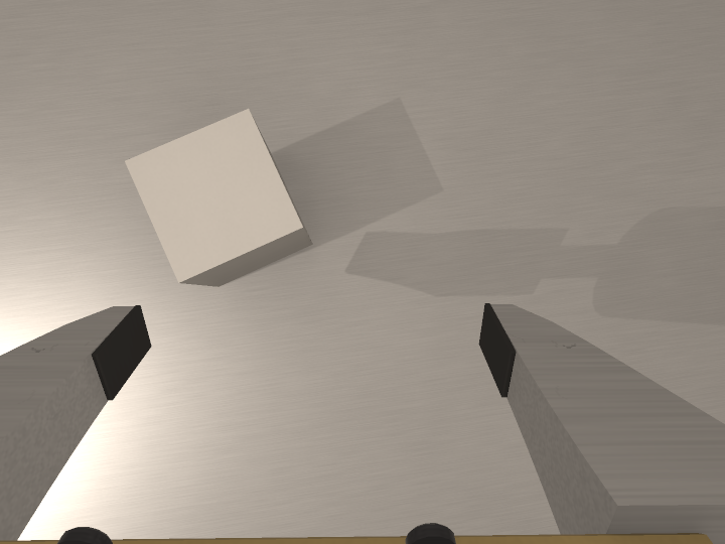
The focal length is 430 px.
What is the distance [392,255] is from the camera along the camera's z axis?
0.142 metres

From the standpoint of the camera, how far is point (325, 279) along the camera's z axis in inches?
5.54

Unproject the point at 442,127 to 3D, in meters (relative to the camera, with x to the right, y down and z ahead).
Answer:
(0.027, -0.049, 0.146)

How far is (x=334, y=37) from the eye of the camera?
0.146m

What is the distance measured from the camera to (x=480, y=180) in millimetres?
145

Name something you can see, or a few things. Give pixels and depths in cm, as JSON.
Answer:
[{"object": "cube", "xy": [219, 202], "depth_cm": 10.7}]

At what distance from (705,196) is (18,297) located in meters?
0.232

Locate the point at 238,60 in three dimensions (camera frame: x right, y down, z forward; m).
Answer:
(-0.042, -0.071, 0.144)

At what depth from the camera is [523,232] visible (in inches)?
5.69

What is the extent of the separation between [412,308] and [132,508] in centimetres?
10.9

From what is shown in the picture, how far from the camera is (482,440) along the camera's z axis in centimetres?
13.9

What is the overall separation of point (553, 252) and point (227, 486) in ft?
0.431

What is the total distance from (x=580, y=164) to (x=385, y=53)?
77 millimetres

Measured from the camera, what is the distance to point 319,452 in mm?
137

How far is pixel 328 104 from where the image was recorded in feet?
0.474
